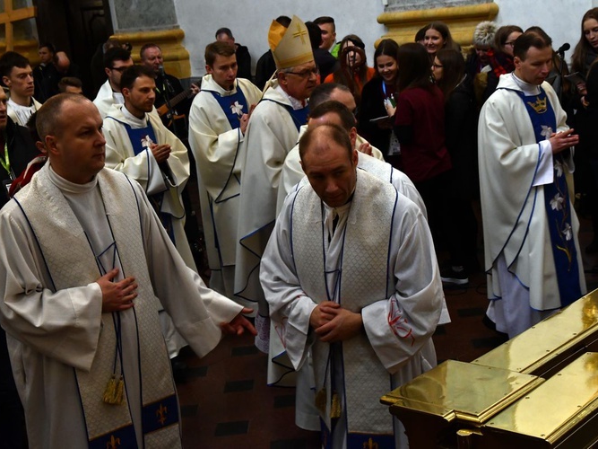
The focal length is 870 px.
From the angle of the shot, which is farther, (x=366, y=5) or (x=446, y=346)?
(x=366, y=5)

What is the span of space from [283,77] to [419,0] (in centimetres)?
484

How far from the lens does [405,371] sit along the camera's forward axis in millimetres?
3363

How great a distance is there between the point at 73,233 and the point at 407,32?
279 inches

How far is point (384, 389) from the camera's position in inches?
131

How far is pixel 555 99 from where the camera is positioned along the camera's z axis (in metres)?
5.26

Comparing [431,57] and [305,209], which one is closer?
[305,209]

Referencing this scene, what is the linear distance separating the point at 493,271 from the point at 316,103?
178cm

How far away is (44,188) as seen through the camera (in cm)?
323

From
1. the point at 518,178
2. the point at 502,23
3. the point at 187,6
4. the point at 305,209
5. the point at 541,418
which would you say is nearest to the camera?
the point at 541,418

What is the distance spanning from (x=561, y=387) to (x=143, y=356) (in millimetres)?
1655

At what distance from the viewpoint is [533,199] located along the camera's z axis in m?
5.08

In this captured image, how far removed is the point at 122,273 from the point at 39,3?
11105mm

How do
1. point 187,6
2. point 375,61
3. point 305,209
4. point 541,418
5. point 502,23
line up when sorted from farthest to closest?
point 187,6, point 502,23, point 375,61, point 305,209, point 541,418

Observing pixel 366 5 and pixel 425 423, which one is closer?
pixel 425 423

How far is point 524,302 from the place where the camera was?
5138 millimetres

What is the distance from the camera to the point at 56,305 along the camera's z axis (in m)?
3.13

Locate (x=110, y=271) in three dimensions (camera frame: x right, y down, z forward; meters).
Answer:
(-0.70, 0.17, 3.24)

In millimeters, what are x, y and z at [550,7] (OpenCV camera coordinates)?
(2571, -2218, 8887)

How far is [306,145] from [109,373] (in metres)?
1.13

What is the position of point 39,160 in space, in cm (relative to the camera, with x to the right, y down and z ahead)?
(-116, -28, 388)

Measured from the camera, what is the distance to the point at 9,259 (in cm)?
310

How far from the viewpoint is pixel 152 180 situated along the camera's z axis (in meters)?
5.44
